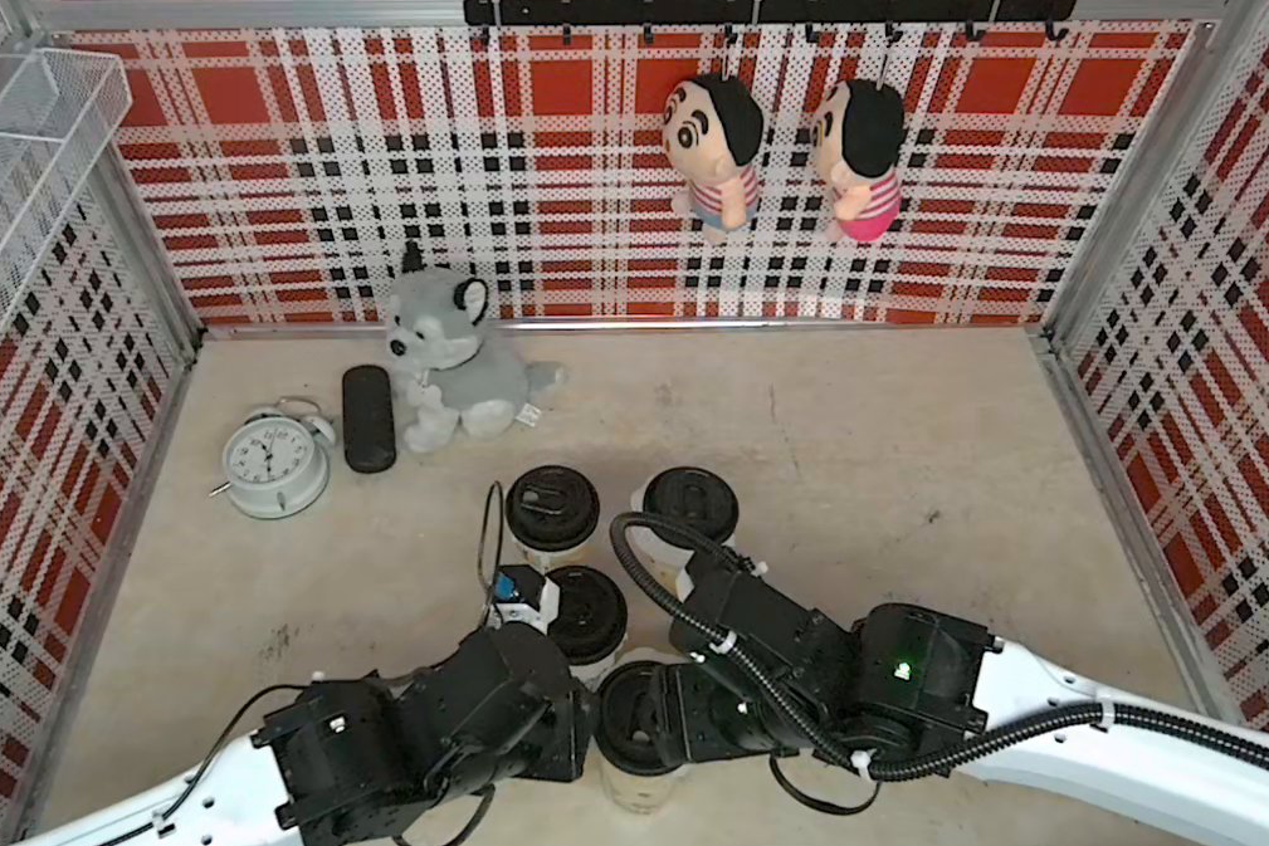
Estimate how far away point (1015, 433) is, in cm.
113.1
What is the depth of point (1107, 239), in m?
1.130
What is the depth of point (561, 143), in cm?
107.7
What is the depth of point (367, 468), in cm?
107.7
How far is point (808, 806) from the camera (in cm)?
60.7
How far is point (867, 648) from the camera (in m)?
0.515
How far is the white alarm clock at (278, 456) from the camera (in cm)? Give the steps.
Real size ≈ 12.5 cm
Edge pixels: (227, 438), (329, 473)
Size in the image = √((329 − 227)² + (473 − 438)²) = 108 px
Focal length ≈ 920 px
Depth = focal length × real size / size in the image = 920 × 12.5 / 108 = 106.5 cm
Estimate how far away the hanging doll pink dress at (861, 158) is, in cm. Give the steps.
Real size ≈ 16.6 cm
Edge pixels: (861, 78), (861, 238)
Size in the image = 238 − 78 = 160 px
Depth = focal length × real size / size in the image = 920 × 16.6 / 160 = 95.5 cm
